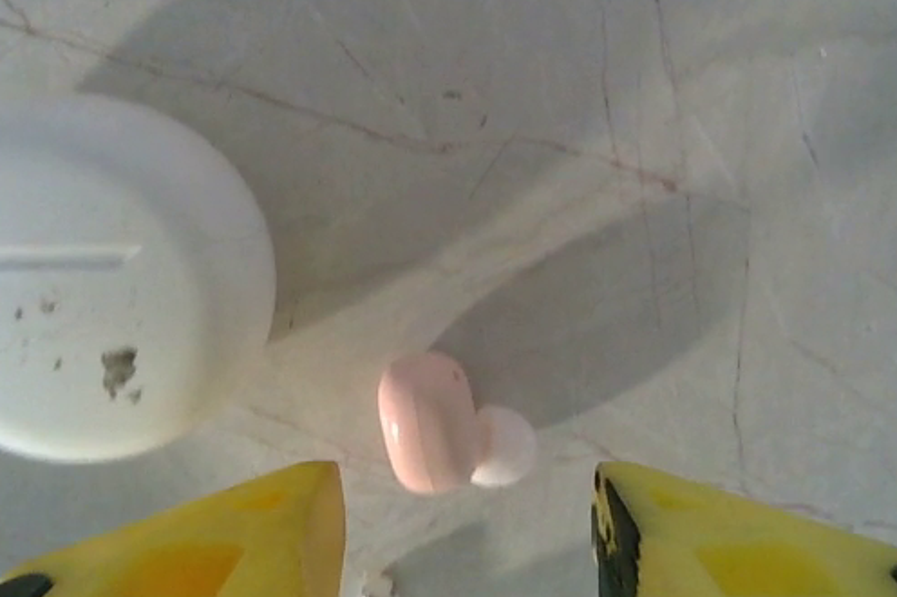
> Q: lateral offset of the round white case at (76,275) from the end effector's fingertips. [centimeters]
4.7 centimeters left
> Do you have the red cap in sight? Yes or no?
No
